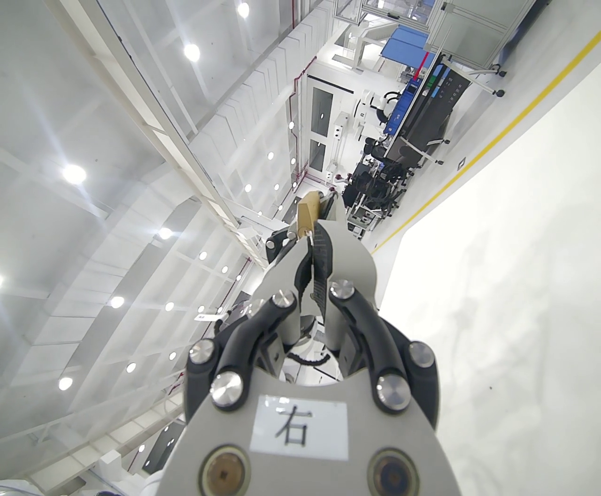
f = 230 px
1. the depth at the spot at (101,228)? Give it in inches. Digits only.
130.7
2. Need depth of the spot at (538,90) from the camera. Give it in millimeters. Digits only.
1380
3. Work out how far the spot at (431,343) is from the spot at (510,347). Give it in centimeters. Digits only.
13.5
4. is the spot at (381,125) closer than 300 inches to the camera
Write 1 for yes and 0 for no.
1
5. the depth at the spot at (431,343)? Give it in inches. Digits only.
12.6
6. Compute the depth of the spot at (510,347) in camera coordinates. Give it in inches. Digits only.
7.8
